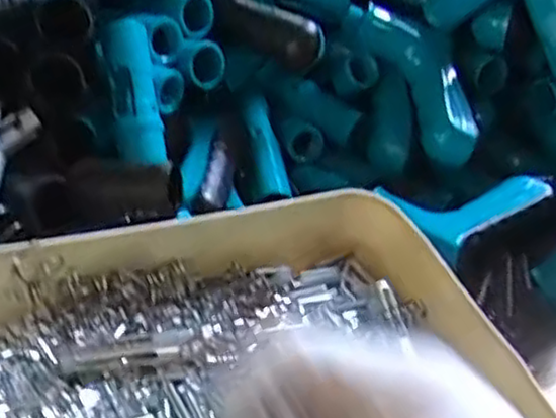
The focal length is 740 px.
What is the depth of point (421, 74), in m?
0.514
